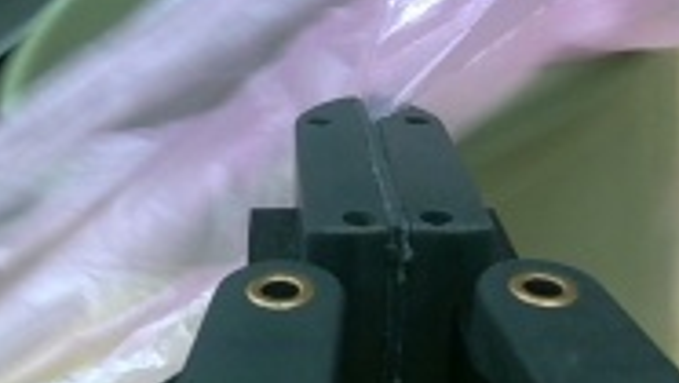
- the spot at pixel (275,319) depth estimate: 7.1 cm
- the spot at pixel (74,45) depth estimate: 26.8 cm
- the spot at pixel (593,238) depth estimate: 19.5 cm
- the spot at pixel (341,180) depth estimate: 9.4 cm
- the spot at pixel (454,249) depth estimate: 8.5 cm
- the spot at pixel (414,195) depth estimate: 9.1 cm
